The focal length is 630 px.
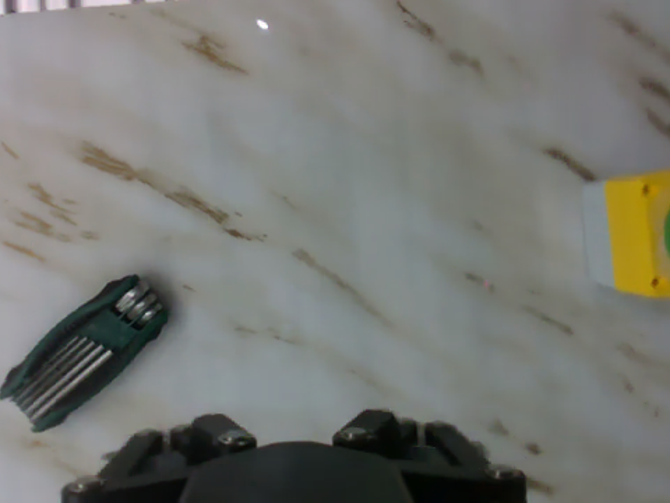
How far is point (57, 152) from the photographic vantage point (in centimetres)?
39.5

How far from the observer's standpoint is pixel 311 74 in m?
0.405

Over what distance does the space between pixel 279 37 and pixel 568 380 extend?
29.5 cm

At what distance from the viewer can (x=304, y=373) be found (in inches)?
16.39

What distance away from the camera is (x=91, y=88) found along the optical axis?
1.294ft

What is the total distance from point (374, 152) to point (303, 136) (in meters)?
0.048

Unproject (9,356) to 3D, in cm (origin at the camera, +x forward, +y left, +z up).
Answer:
(40.0, 21.0, -6.8)

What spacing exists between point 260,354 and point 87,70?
0.698 ft

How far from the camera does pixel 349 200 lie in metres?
0.412

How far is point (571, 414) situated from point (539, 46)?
0.798 feet

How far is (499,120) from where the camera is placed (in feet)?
1.367

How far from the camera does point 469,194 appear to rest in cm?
41.8

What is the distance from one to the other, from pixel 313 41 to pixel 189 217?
0.139m

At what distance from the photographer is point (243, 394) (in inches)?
16.29

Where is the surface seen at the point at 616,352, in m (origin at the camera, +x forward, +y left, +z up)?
(0.433, -0.187, -0.067)

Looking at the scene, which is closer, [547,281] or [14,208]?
[14,208]

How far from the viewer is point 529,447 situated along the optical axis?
0.432m

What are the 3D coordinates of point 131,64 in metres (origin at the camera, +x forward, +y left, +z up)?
(0.396, 0.129, 0.119)

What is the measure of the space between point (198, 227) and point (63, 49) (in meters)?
0.140
